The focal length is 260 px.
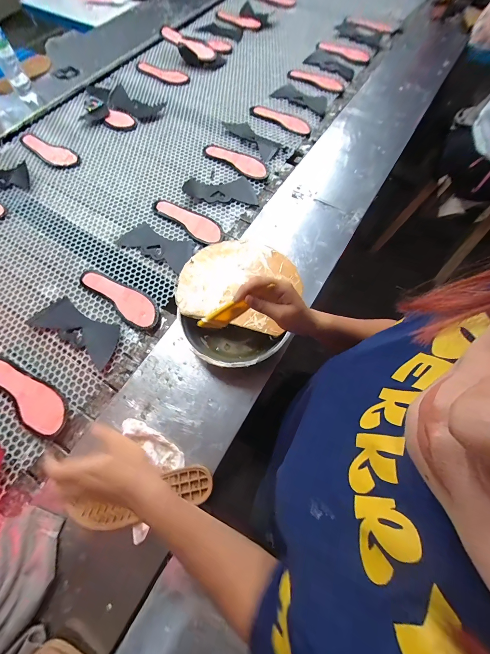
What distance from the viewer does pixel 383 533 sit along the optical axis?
180mm

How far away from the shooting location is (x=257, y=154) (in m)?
0.79

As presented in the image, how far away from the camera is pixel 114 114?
2.813 feet

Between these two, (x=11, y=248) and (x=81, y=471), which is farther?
(x=11, y=248)

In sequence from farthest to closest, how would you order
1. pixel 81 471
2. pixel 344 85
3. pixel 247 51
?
pixel 247 51 > pixel 344 85 > pixel 81 471

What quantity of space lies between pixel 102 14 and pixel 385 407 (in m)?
2.02

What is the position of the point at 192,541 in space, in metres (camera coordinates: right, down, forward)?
(-0.063, 0.255, 0.306)

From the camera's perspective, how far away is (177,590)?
1.239 ft

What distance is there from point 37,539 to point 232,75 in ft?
4.78

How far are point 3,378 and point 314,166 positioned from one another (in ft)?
3.00

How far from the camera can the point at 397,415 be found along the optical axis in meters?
0.22

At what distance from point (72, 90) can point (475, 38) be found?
129.7 centimetres

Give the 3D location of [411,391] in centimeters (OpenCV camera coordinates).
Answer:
(14.6, 5.7, 22.6)

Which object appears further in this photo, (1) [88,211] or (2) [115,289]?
(1) [88,211]

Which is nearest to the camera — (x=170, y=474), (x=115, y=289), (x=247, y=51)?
(x=170, y=474)

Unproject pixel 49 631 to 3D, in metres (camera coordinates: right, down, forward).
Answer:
(-0.280, 0.435, 0.368)

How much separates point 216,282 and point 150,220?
0.33 metres

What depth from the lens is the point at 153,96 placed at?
3.028 ft

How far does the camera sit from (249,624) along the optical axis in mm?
289

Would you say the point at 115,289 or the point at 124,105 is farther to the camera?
the point at 124,105

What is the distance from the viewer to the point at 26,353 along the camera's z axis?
554mm

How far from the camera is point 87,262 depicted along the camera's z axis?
64.6 centimetres

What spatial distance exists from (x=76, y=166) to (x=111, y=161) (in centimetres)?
10.1
